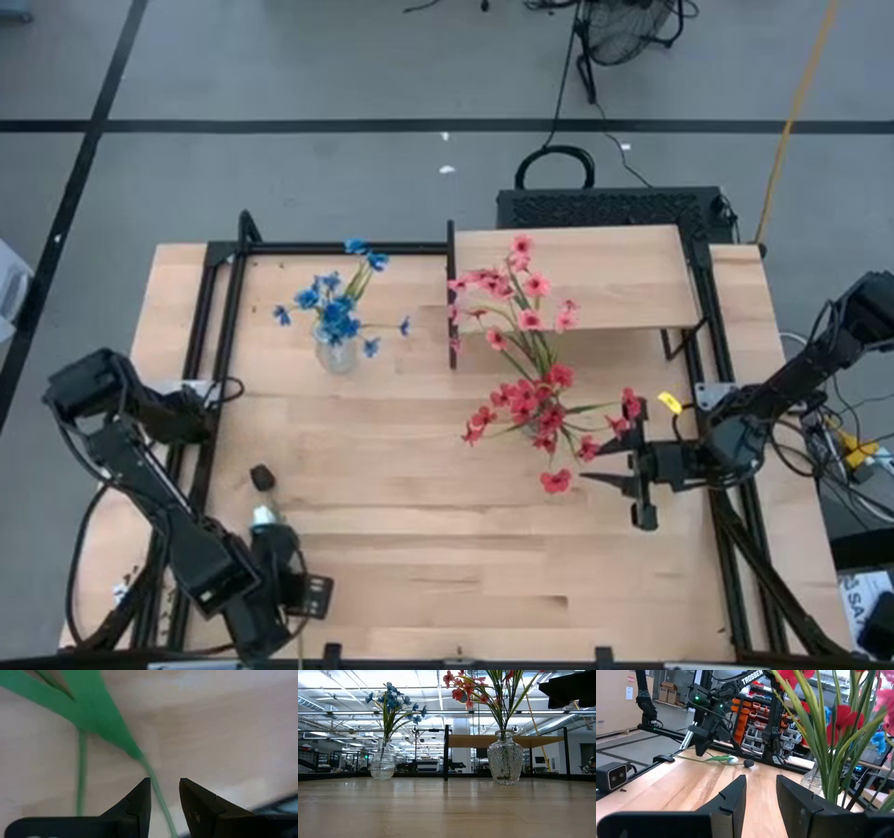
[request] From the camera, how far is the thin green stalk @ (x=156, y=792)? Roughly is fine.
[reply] around 14 cm
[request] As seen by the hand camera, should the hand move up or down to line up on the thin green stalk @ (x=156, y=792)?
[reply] down
